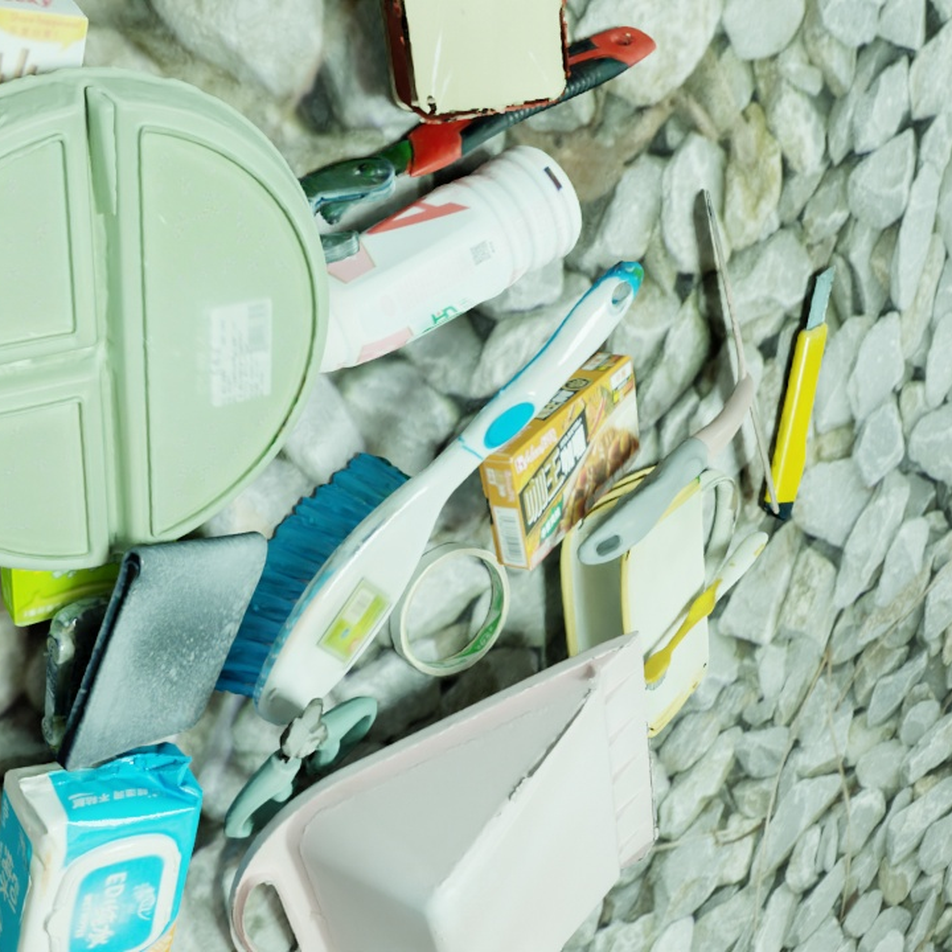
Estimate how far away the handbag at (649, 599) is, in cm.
85.0
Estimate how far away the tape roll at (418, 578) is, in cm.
76.4
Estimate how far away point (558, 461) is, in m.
0.729
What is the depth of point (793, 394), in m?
0.898
